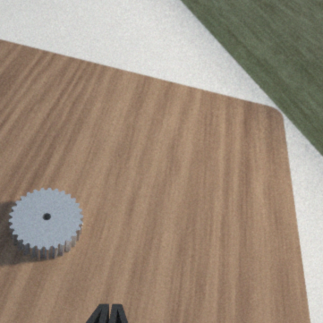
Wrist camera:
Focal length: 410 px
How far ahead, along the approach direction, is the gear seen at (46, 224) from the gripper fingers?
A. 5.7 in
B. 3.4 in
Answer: A
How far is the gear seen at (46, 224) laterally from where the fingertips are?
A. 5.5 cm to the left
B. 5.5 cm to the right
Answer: A
